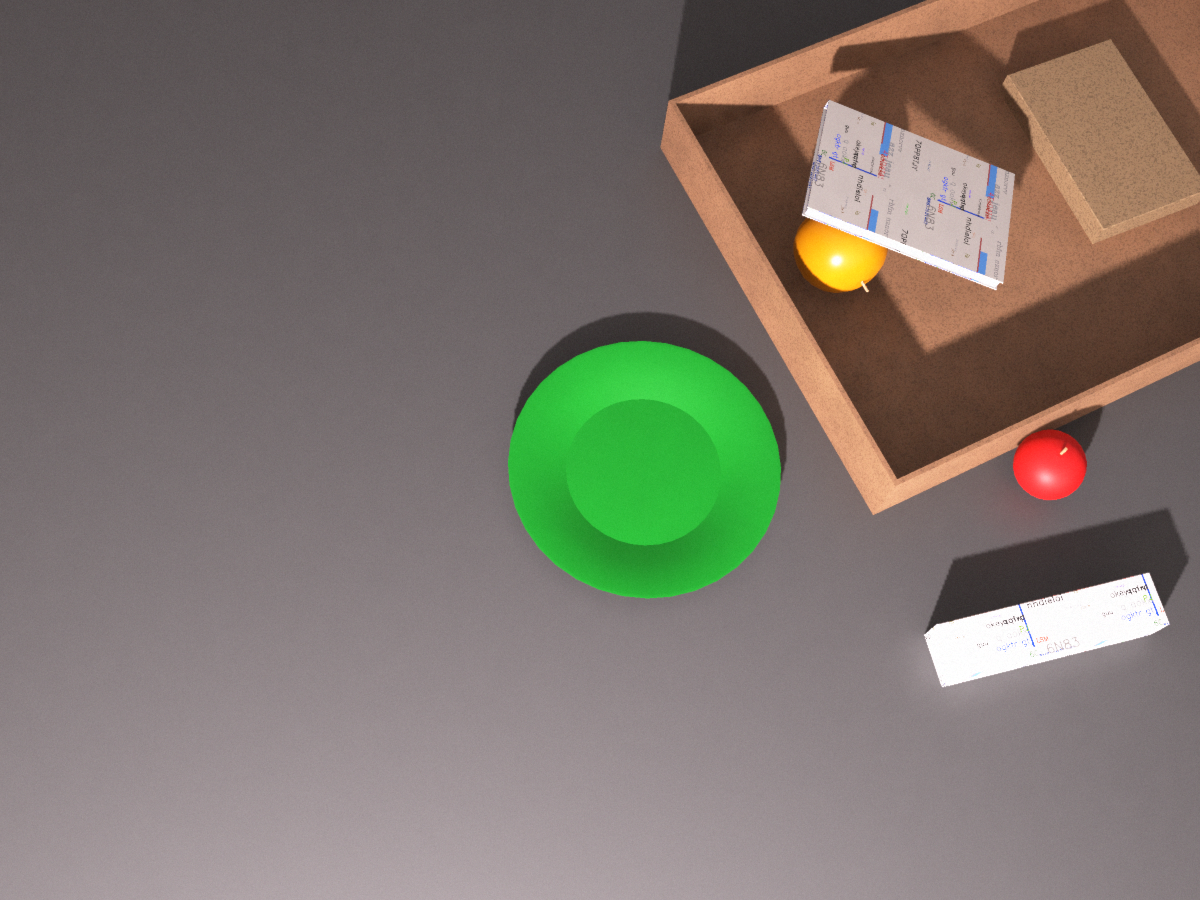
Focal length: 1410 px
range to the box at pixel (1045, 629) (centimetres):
114
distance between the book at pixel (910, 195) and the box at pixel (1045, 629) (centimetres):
39
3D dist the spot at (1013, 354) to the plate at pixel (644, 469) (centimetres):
35
